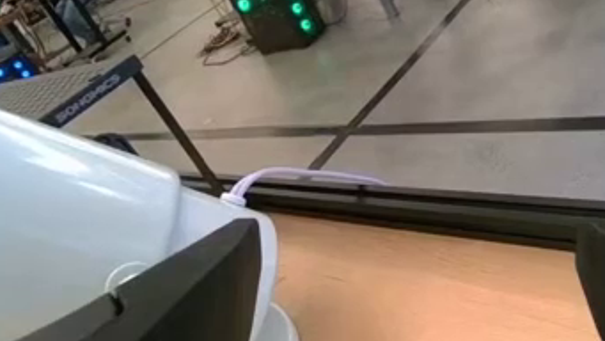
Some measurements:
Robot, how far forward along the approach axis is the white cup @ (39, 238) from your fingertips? 3.8 in
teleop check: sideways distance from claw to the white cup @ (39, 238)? left 5.4 in
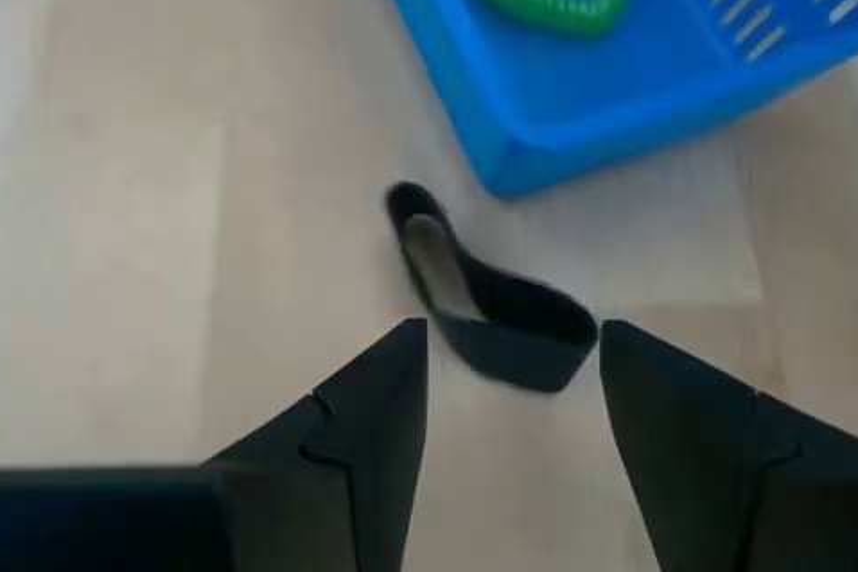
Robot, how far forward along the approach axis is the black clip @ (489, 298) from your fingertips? 1.1 in
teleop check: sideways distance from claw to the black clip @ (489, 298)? left 0.2 in
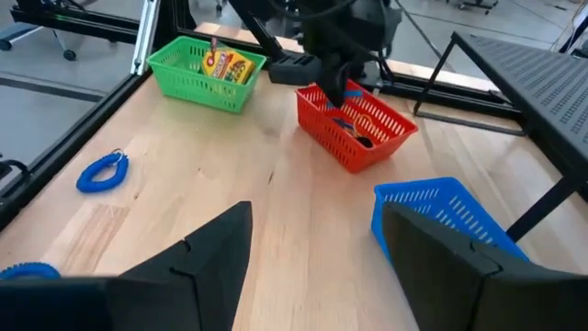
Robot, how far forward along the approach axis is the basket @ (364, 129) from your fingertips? 14.7 in
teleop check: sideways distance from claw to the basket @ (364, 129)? right 4.1 in
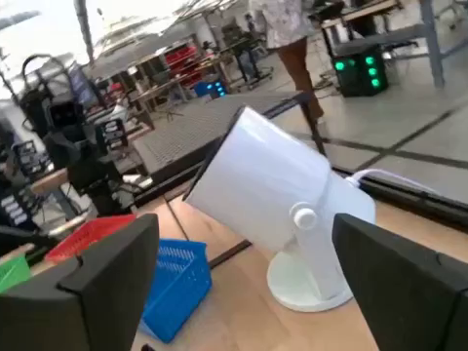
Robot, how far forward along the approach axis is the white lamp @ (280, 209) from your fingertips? 5.1 in
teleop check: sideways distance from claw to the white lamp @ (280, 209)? right 1.5 in
